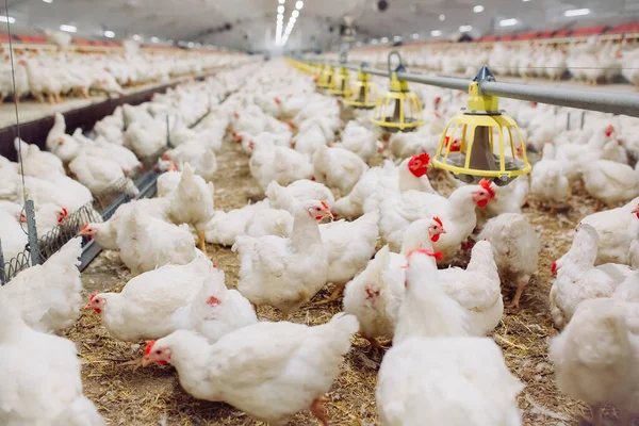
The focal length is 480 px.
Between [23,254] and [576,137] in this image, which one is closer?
[23,254]

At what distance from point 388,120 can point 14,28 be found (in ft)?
13.3

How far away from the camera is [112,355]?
2678mm

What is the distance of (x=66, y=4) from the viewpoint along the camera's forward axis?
1179cm

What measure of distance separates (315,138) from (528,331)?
12.2ft

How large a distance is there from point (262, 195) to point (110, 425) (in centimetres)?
361

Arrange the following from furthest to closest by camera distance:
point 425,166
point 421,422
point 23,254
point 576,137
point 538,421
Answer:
1. point 576,137
2. point 425,166
3. point 23,254
4. point 538,421
5. point 421,422

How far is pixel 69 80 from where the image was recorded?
7.36m

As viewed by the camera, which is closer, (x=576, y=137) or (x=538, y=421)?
(x=538, y=421)

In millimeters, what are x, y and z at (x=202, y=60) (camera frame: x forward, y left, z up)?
(22312, 5394, 7068)

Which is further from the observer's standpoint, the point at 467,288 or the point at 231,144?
the point at 231,144

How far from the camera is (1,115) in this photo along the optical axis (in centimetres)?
486

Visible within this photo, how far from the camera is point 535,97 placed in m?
2.02

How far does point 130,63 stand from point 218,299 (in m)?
11.3

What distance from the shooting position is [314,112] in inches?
328

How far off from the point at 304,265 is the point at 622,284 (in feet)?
5.17

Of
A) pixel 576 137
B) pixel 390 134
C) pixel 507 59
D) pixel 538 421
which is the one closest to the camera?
pixel 538 421

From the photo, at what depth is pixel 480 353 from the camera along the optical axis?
1565 mm

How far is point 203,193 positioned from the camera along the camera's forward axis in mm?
3871

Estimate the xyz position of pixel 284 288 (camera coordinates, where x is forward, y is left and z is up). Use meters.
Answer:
(2.70, 0.19, -0.42)

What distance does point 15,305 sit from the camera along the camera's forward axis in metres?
2.27

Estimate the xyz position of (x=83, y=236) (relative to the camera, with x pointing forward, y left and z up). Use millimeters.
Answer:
(3869, 1892, -192)

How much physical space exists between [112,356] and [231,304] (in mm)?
899
